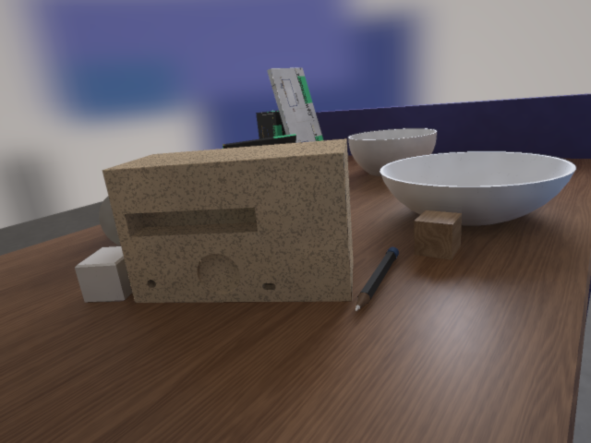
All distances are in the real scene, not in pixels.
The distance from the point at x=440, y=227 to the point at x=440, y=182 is 196 millimetres.
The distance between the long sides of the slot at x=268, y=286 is 5 millimetres.
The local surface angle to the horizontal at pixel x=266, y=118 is 90 deg.
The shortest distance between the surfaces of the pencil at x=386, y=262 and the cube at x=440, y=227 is 15 millimetres.
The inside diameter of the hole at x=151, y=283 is 7 millimetres.
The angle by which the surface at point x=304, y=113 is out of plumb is 16 deg.
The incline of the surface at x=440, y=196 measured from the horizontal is 66 deg.
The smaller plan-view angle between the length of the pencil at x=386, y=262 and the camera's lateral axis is 63 deg.
